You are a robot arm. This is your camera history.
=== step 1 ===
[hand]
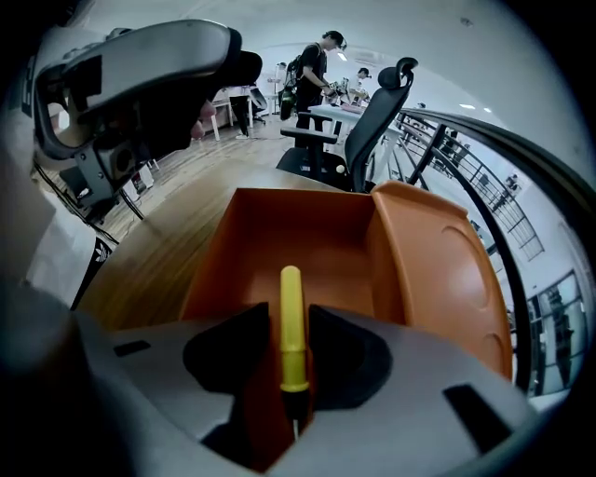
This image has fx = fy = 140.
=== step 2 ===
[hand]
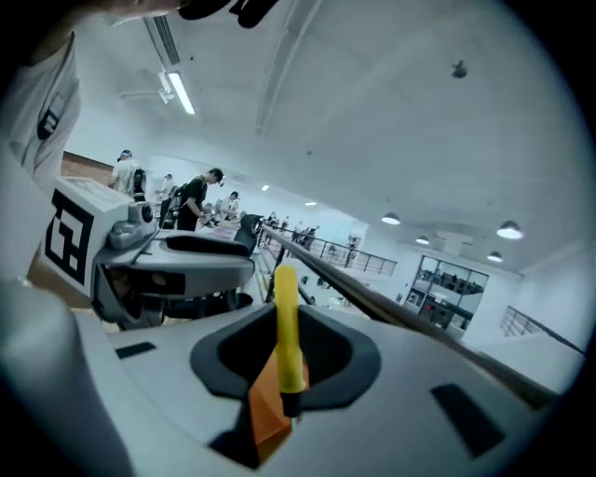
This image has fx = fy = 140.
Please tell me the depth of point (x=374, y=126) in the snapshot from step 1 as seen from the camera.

0.483 metres

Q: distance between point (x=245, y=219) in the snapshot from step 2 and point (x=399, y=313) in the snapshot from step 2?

1.055 metres

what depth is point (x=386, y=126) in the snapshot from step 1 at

0.430 metres

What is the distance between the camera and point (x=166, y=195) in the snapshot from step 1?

1.437 metres

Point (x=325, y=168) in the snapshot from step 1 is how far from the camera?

0.894 metres

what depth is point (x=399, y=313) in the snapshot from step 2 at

0.280 metres

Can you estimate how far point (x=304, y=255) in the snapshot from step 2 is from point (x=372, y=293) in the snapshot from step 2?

0.459 metres

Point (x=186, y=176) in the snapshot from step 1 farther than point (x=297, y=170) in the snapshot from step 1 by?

0.789 metres

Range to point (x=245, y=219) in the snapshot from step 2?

1.056 metres

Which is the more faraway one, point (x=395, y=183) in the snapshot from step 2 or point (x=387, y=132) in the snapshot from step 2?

point (x=395, y=183) in the snapshot from step 2

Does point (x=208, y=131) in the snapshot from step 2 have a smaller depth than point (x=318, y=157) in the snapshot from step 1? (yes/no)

no

